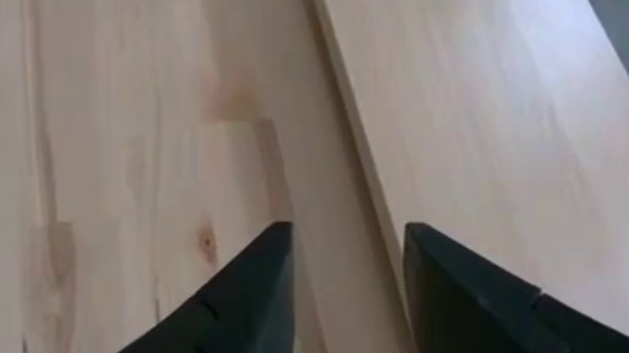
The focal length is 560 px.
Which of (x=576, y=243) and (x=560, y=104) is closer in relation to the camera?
(x=576, y=243)

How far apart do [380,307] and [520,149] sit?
0.113m

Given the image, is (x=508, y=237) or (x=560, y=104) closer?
(x=508, y=237)

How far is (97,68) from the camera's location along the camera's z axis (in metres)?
0.297

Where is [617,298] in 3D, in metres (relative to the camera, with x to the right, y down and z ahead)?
(0.150, 0.060, 0.282)

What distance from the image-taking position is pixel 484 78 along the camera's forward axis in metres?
0.317

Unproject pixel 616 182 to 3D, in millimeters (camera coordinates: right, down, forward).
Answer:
(167, 3, 314)

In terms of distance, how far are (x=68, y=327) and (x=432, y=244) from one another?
0.663 feet

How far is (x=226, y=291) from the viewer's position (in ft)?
0.250

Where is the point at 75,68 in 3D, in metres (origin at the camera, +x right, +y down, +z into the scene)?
(-0.126, -0.057, 0.293)

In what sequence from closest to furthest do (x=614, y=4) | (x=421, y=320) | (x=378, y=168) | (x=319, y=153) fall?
(x=421, y=320) < (x=378, y=168) < (x=319, y=153) < (x=614, y=4)

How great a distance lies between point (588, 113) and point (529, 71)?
42 millimetres

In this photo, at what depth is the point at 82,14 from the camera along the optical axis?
1.008ft

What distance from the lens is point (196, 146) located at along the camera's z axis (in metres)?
0.296

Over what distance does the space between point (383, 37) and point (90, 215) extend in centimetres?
17.7

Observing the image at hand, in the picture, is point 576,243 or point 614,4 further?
point 614,4

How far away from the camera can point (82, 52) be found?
0.298 meters

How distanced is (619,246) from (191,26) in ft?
0.866

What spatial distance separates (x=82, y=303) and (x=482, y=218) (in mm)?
190

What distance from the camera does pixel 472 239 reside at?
0.272 m

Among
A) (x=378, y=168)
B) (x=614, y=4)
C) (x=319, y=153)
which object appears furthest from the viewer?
(x=614, y=4)

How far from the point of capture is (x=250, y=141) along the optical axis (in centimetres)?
30.7

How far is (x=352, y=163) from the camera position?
321 millimetres
